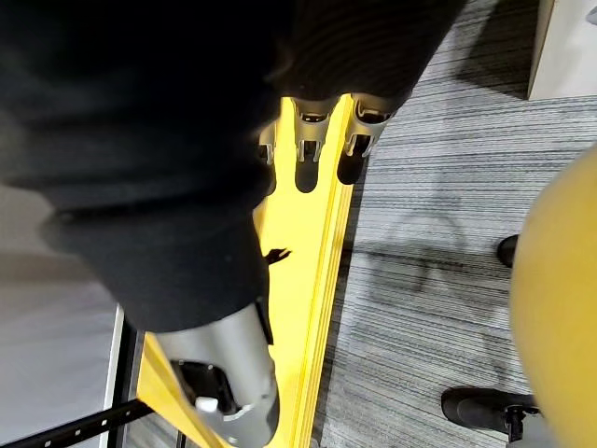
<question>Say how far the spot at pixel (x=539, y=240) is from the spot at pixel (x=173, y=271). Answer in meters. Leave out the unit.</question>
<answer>0.200</answer>
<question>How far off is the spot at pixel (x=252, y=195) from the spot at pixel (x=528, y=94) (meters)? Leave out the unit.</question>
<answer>0.612</answer>
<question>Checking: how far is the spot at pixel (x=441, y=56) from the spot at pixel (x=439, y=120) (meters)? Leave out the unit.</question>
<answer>0.124</answer>
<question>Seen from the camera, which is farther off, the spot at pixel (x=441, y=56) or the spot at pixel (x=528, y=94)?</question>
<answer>spot at pixel (x=441, y=56)</answer>
